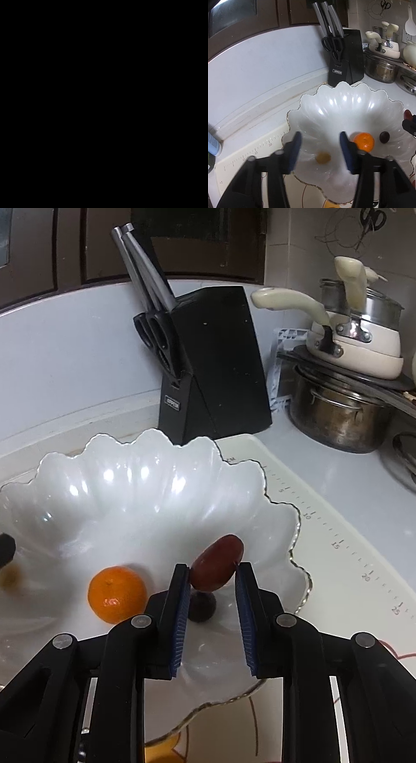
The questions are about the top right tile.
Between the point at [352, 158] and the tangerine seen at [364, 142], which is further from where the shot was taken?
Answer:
The tangerine seen at [364, 142]
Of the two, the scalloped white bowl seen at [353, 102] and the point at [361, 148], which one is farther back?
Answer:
The scalloped white bowl seen at [353, 102]
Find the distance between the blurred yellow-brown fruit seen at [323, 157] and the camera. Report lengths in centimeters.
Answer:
17.5 cm
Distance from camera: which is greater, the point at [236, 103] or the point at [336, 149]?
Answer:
The point at [236, 103]
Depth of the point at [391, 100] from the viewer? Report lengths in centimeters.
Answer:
28.7 cm
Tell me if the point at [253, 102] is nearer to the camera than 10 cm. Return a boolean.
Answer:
False
